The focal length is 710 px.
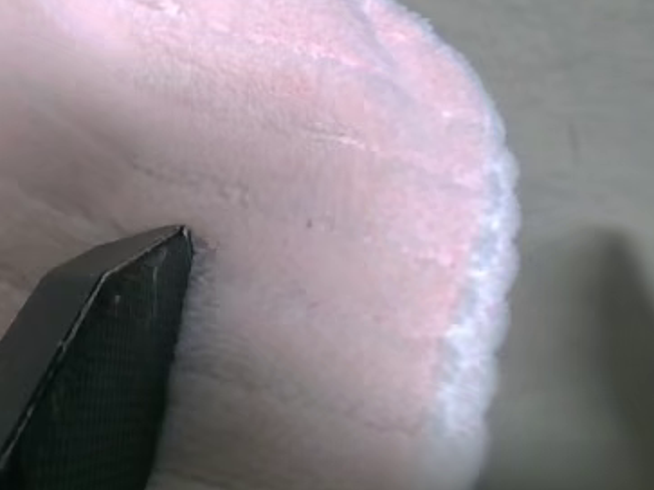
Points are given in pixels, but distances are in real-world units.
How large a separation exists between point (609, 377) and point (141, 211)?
0.07 m

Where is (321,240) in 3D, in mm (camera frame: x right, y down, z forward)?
(-1, -1, 101)

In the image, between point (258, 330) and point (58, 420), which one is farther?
point (258, 330)

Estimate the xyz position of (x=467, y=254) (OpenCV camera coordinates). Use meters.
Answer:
(0.021, 0.001, 0.104)

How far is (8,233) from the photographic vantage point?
0.308 feet

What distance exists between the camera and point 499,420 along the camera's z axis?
0.10 metres

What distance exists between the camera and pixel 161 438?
0.303ft

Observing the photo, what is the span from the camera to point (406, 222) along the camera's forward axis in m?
0.10

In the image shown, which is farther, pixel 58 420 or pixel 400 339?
pixel 400 339

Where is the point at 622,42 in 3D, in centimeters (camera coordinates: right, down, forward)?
(5.4, -3.7, 12.5)

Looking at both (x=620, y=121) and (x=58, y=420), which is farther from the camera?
(x=620, y=121)

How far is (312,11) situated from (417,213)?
0.04 meters

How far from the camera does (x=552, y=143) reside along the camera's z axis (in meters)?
0.11

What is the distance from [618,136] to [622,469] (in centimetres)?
5.2

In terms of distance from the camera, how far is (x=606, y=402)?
0.10 metres

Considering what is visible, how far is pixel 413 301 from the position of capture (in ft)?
0.33

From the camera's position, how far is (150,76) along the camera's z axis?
105 millimetres

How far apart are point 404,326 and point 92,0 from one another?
67 mm

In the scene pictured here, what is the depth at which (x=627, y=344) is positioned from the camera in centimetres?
10.4

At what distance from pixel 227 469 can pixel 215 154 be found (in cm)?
4.3
